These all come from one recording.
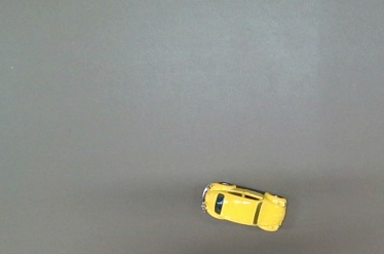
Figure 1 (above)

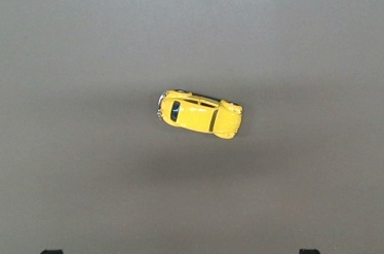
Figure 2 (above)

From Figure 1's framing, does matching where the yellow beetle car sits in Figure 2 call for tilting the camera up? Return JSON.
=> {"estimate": "no"}
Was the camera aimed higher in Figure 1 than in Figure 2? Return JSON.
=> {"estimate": "yes"}
